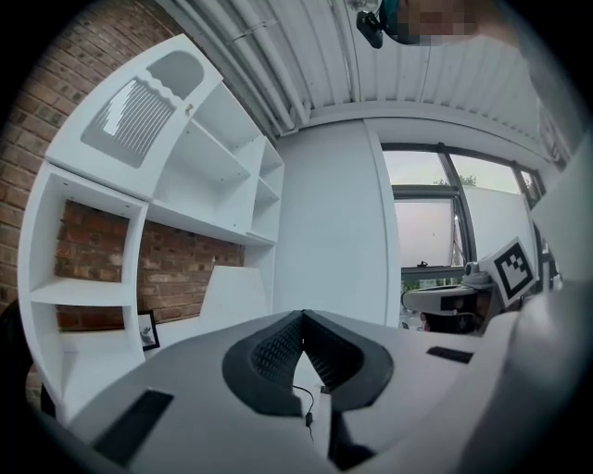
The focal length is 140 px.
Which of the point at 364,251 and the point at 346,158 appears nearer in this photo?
the point at 364,251

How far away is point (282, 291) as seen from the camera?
3.714 feet

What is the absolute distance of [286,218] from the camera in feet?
4.104

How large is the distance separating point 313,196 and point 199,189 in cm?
88.1

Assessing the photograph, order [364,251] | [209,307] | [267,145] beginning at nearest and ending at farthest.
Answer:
[209,307] → [267,145] → [364,251]

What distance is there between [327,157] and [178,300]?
156.6 cm

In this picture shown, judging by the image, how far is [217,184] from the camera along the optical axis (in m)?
0.708

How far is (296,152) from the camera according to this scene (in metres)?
1.384

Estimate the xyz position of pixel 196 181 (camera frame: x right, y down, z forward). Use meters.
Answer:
(-0.510, -0.288, 0.591)

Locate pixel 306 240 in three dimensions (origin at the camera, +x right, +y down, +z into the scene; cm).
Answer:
(7.0, 1.4, 114.6)

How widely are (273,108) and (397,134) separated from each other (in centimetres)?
138.8

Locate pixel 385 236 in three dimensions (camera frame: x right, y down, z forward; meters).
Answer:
(0.655, -0.015, 0.942)

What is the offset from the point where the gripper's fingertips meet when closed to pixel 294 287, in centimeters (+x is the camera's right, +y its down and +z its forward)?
(-3.7, 34.6, 99.3)

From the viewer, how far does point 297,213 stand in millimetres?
1222

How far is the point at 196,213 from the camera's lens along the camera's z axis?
606 millimetres

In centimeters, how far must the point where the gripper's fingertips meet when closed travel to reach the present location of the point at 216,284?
33.6

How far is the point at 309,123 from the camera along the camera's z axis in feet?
4.331

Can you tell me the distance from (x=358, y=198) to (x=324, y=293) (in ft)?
2.608

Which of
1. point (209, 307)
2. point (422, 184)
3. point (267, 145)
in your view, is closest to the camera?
point (209, 307)

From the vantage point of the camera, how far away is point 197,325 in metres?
0.545

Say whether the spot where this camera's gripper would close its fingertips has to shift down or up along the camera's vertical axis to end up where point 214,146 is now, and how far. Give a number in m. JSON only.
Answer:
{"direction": "up", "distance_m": 0.423}

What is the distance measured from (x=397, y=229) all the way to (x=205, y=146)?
125.6 cm

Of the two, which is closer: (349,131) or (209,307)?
(209,307)

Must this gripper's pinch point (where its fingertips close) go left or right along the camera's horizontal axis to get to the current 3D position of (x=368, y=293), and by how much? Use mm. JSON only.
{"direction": "right", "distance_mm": 498}

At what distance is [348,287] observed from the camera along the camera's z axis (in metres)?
0.961

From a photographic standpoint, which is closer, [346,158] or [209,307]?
[209,307]

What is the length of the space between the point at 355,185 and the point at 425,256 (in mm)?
1029
